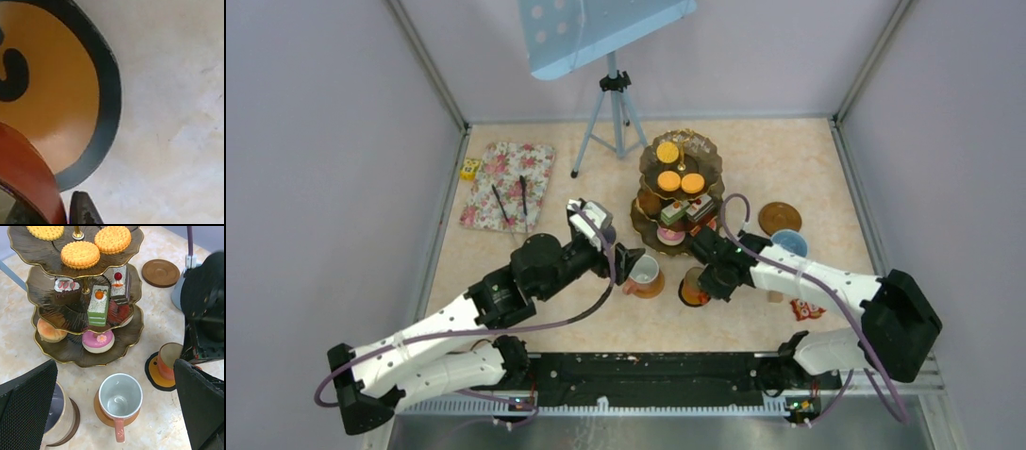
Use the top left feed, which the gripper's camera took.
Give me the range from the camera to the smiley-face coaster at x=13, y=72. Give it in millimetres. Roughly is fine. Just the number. 176
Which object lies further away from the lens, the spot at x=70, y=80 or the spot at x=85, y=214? spot at x=70, y=80
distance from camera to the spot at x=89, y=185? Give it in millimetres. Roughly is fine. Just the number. 201
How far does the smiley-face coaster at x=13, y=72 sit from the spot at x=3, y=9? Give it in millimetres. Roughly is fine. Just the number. 23
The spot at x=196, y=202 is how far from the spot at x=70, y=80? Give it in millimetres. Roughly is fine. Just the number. 72
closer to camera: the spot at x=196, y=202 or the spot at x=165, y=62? spot at x=165, y=62
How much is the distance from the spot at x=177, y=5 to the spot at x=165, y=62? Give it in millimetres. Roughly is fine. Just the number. 20
